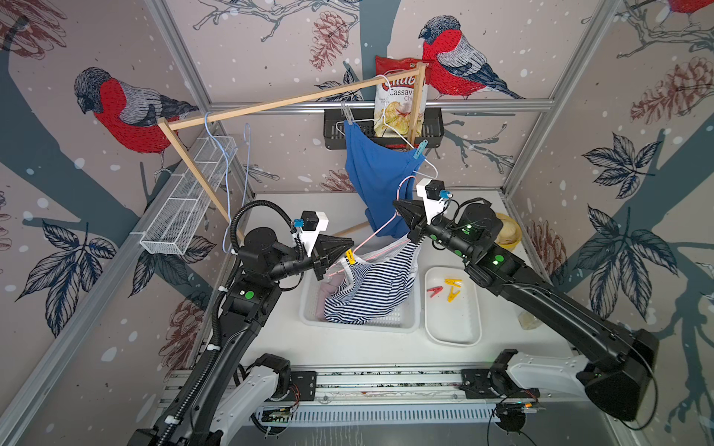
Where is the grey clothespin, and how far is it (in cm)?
(346, 110), 79.6 cm
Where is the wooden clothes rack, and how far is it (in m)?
(166, 125), 0.531 m
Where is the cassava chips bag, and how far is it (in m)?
(394, 101), 0.870 m
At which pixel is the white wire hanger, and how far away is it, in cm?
(383, 119), 91.4 cm
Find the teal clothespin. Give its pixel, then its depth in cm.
(420, 151), 71.7 cm
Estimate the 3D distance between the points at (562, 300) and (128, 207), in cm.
93.6
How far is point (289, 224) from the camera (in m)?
0.52
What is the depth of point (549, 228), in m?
1.01
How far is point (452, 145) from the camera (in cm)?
113.1
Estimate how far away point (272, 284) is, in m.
0.52
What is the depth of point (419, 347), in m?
0.82
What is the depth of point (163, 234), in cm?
70.2
